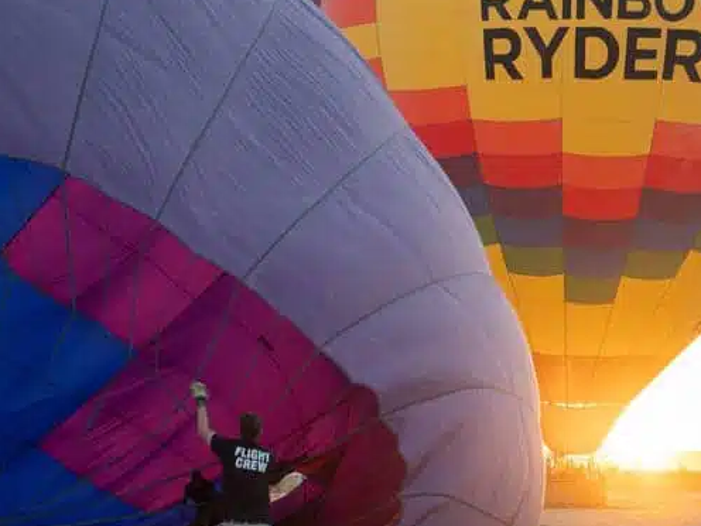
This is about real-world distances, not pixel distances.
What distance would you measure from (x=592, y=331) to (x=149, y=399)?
407 inches

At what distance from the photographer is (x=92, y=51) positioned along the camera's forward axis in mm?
6482

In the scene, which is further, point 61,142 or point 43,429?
point 43,429

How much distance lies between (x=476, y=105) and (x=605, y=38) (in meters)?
1.48

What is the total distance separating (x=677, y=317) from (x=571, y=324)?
1.24 metres

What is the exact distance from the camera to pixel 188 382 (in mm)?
7562

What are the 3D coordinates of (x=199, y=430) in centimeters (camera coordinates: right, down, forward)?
(-65, 72, 673)

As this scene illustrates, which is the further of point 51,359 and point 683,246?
point 683,246

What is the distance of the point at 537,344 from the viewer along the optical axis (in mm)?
17397

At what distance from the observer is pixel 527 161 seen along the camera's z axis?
16.6 meters

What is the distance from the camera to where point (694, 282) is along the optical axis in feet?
56.7

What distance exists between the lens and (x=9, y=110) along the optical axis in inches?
244

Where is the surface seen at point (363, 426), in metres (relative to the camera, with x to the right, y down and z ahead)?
(0.06, 0.71, 6.84)

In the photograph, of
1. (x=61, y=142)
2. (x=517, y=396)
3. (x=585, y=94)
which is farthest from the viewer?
(x=585, y=94)

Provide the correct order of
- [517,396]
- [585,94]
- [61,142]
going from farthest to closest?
1. [585,94]
2. [517,396]
3. [61,142]

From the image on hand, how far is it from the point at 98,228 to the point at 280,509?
1.98 m

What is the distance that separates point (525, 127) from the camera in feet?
54.3

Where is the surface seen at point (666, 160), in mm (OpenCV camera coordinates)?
(3310, -1076, 16565)

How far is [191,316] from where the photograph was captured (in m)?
7.09

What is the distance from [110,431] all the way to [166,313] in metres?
0.87

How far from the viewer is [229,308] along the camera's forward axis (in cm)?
683

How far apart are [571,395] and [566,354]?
25.3 inches
